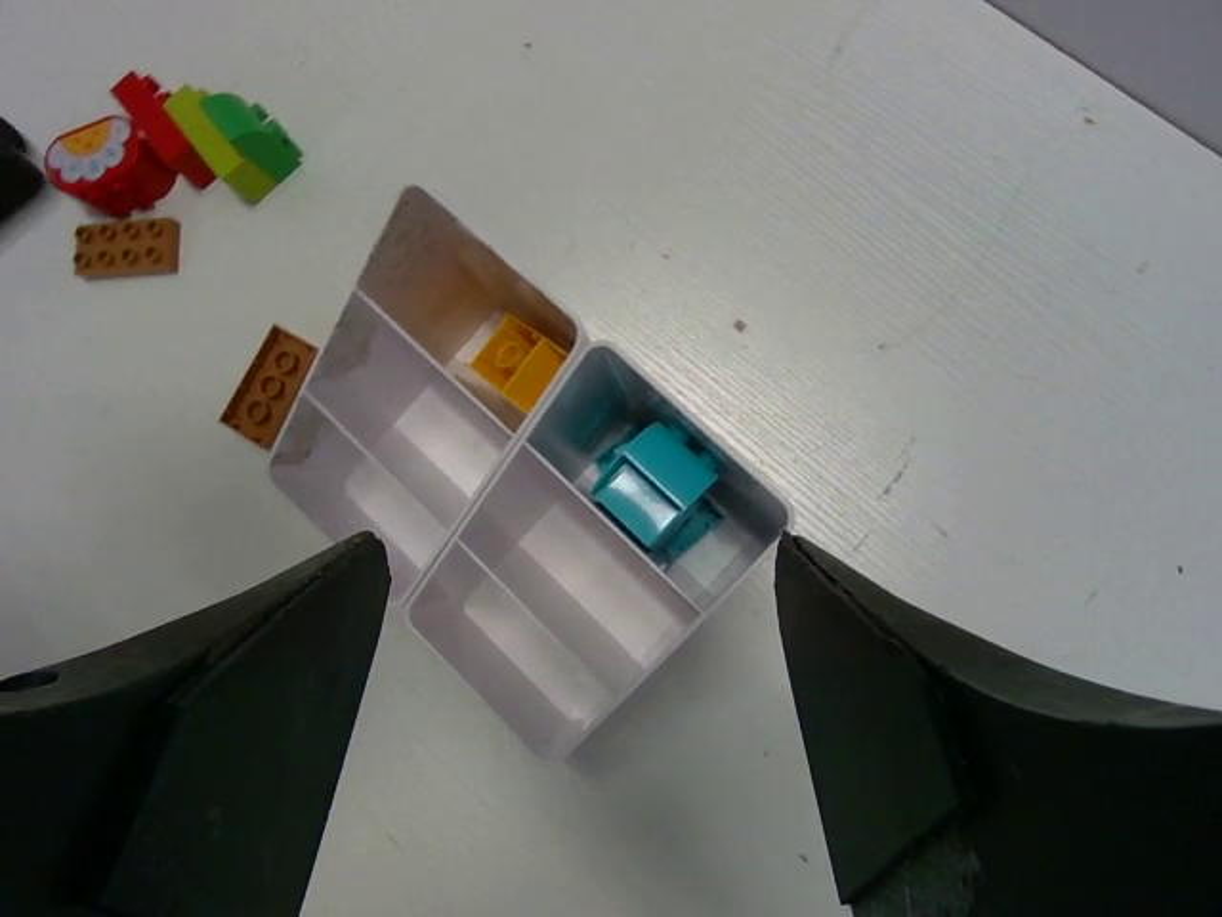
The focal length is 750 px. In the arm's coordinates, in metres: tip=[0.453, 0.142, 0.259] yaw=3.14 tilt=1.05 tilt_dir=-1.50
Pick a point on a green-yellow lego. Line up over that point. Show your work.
Green-yellow lego: pixel (243, 176)
Where the gripper would land: (639, 569)
Error right in the picture: about -0.235 m
Error up in the picture: about 0.222 m
Picture right, in the arm's axes = (cos(yaw), sin(yaw)) = (cos(3.14), sin(3.14)) = (-1.000, 0.002)
Picture up, in the arm's axes = (-sin(yaw), cos(yaw)) = (-0.002, -1.000)
Move = error right * picture right + error up * picture up = -0.235 * (-1.000, 0.002) + 0.222 * (-0.002, -1.000) = (0.235, -0.222) m
New position = tip + move = (0.453, 0.142) + (0.235, -0.222) = (0.688, -0.080) m
Length of the move = sqrt(0.235^2 + (-0.222)^2) = 0.323 m
Lined up before the move (within 0.02 m)? 0.323 >= 0.02, so no
